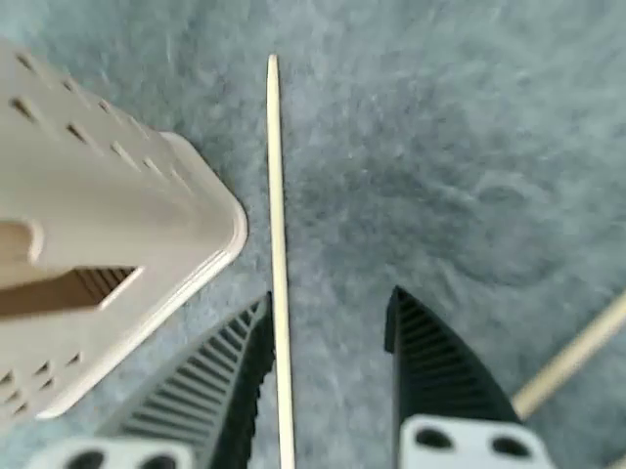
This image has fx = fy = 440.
the spot at (400, 282) distance from the single chopstick at (278, 194)	0.06 m.
the grey carpet at (469, 148) depth	0.18 m.
farther from viewpoint the single chopstick at (278, 194) vs the basket at (118, 226)	The single chopstick.
the spot at (28, 29) observed depth	0.23 m.
